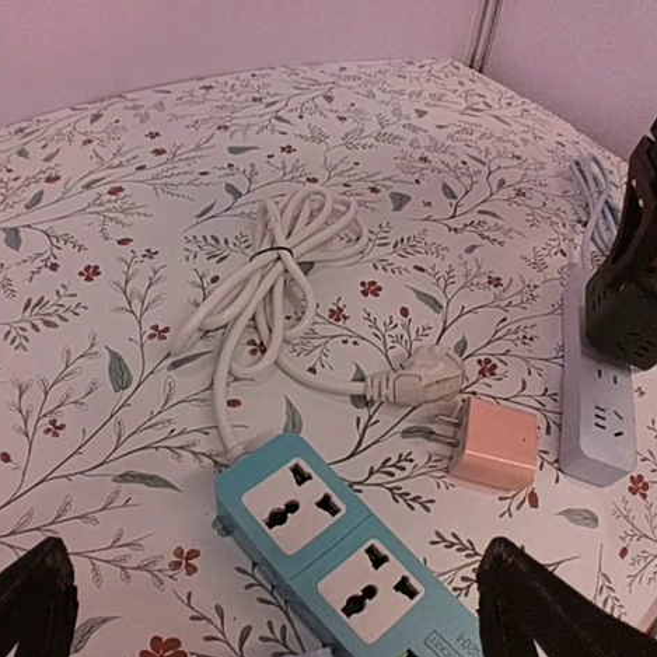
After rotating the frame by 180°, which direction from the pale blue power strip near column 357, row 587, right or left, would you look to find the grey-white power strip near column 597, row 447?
left

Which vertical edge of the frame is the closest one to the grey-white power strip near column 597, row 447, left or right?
right

